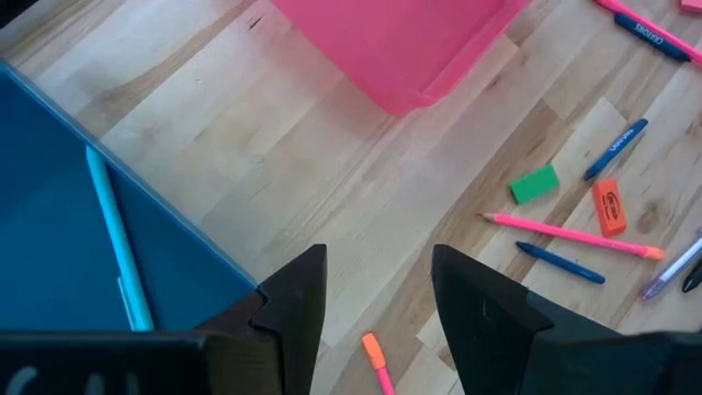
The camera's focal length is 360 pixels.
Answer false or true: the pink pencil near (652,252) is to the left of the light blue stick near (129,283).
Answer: False
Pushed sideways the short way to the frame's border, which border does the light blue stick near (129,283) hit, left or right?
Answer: Left
